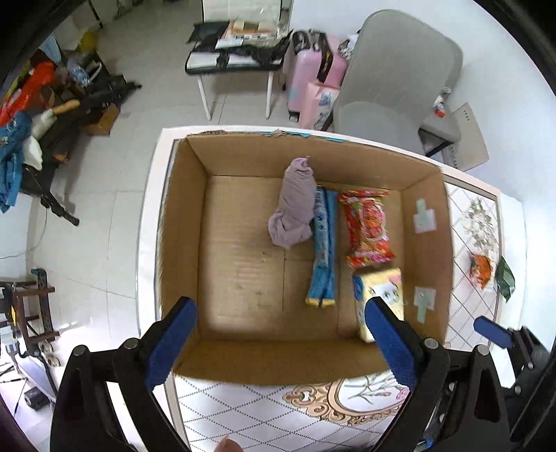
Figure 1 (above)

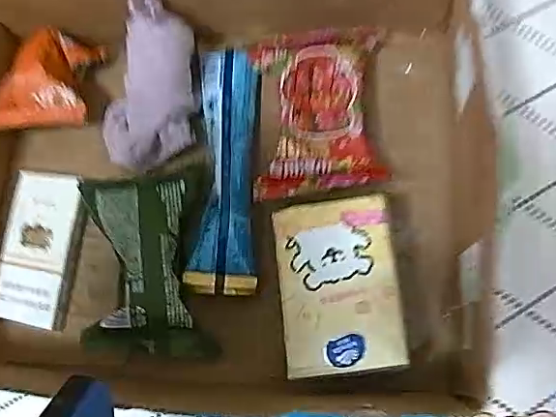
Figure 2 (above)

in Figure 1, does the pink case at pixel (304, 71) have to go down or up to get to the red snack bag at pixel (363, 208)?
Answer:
Down.
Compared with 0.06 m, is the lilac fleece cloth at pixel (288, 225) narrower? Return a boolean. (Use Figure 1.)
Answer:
True
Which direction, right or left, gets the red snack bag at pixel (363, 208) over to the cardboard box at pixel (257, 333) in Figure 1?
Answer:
Left.
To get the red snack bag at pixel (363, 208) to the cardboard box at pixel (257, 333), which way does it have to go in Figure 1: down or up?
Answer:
Down.
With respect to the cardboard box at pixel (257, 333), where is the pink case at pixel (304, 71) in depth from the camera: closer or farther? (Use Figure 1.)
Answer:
Farther.
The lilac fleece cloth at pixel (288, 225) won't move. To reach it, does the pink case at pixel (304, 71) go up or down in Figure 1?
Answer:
Down.
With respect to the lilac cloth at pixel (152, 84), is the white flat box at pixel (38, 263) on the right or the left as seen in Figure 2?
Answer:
Left.
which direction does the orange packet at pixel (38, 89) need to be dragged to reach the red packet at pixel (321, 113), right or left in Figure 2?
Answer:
Right.
